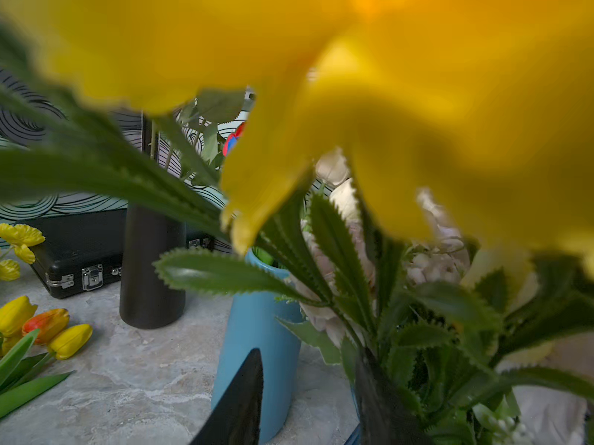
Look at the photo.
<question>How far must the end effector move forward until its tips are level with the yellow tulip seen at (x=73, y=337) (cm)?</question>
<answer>About 17.0 cm</answer>
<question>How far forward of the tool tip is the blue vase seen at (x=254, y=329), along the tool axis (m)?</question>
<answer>About 0.118 m</answer>
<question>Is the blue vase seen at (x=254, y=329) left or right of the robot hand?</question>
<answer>Left</answer>
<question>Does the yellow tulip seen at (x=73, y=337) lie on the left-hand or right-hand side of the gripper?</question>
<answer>Left</answer>
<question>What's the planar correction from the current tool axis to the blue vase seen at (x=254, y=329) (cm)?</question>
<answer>Left 5.2 cm, down 11.9 cm</answer>
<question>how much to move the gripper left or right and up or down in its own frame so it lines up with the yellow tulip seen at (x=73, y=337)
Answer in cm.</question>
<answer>Left 31.4 cm, down 19.5 cm</answer>
